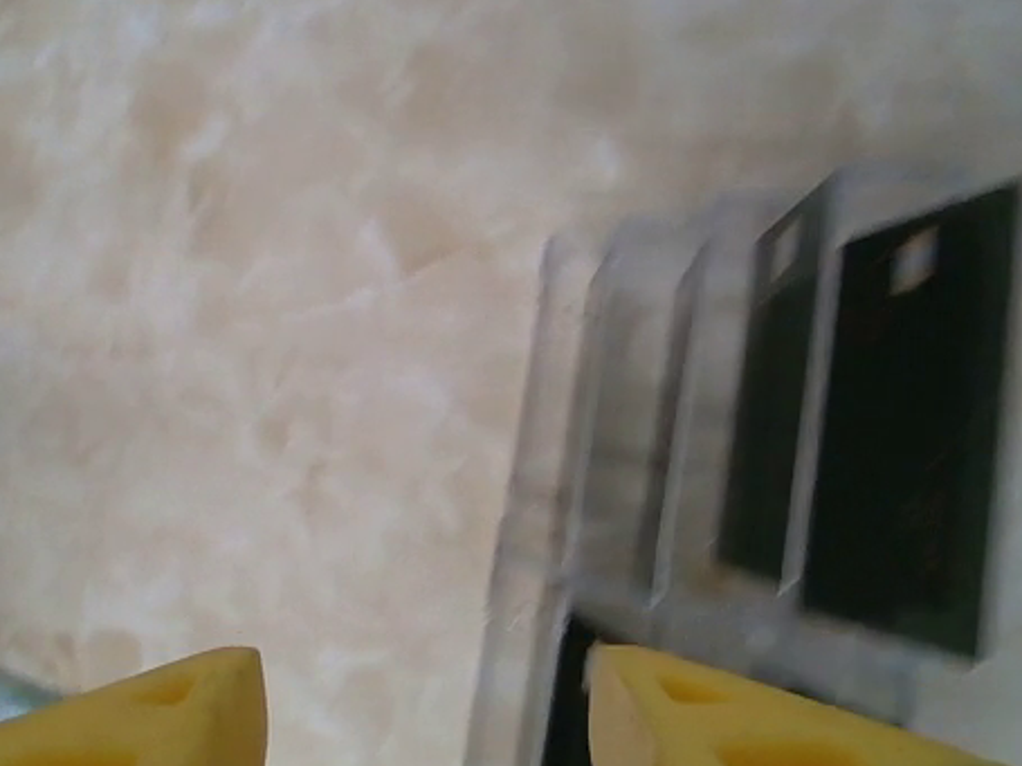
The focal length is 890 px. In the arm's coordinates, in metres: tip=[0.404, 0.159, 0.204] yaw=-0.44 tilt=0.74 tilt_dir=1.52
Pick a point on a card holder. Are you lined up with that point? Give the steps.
Card holder: at (618, 448)
Spot straight below the gripper: (629, 602)
Offset right in the image ~ -0.002 m
Offset up in the image ~ 0.048 m
Image right, in the arm's axes = (cos(yaw), sin(yaw)) = (cos(-0.44), sin(-0.44)) = (0.905, -0.426)
Image up, in the arm's axes = (-sin(yaw), cos(yaw)) = (0.426, 0.905)
Move = offset right * image right + offset up * image up = -0.002 * (0.905, -0.426) + 0.048 * (0.426, 0.905) = (0.019, 0.044) m
New position = tip + move = (0.404, 0.159) + (0.019, 0.044) = (0.423, 0.203) m
Length of the move = sqrt(0.019**2 + 0.044**2) = 0.048 m
Lined up (within 0.02 m)? 0.048 >= 0.02, so no
